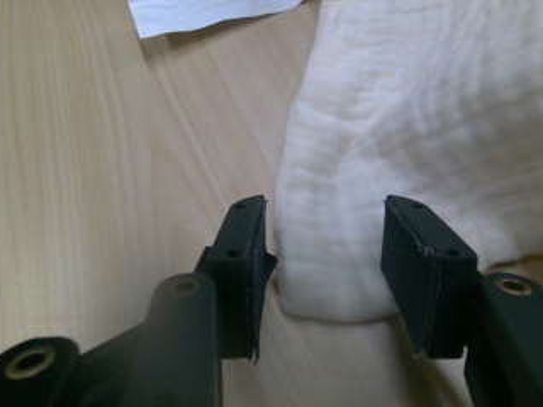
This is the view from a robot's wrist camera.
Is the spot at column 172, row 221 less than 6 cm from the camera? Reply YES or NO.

NO

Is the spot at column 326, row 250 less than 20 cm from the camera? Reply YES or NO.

YES

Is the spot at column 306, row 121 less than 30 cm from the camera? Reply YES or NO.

YES

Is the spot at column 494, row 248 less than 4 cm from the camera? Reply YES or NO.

NO

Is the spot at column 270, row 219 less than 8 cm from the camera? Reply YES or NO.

NO

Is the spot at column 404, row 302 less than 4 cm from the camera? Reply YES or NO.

NO

